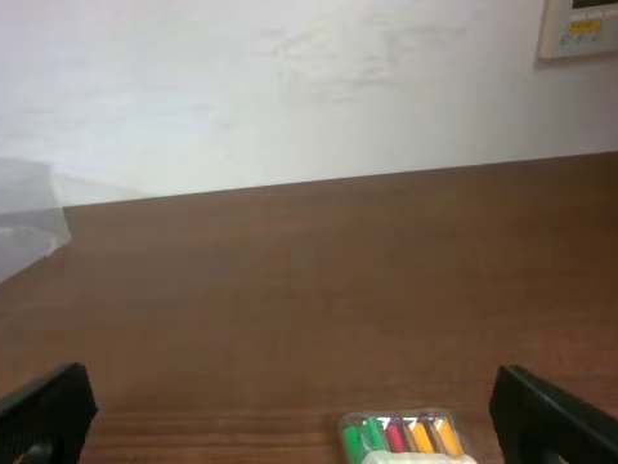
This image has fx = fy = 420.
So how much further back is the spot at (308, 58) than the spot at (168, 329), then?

Roughly 175 millimetres.

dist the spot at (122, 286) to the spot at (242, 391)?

Roughly 201 millimetres.

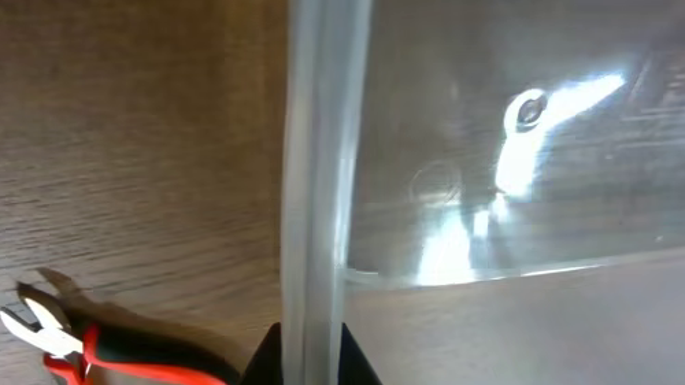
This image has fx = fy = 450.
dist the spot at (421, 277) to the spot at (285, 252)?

Roughly 64 millimetres.

